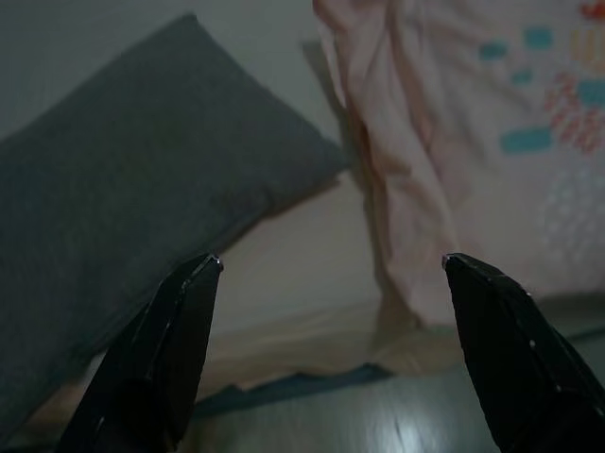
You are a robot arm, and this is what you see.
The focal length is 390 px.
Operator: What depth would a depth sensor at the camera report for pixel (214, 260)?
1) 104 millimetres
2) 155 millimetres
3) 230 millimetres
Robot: 1)
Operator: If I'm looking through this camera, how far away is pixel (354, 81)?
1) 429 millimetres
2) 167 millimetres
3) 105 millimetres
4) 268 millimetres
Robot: 1)
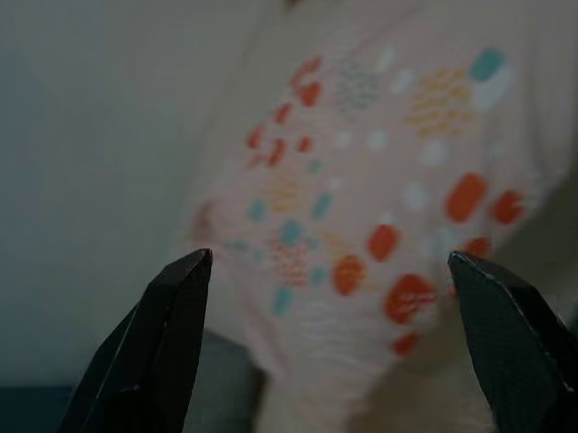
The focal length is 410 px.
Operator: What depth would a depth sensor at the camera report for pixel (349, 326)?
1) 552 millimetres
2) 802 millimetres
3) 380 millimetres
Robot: 3)
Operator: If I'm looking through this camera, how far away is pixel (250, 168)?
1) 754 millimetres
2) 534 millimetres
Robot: 2)
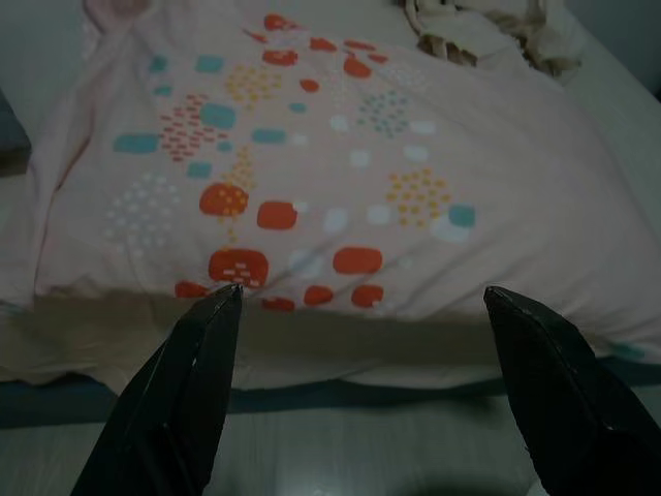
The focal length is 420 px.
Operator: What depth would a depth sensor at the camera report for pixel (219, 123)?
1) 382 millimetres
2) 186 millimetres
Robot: 1)
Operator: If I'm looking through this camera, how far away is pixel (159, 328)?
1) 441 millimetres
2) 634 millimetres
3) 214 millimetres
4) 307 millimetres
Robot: 1)
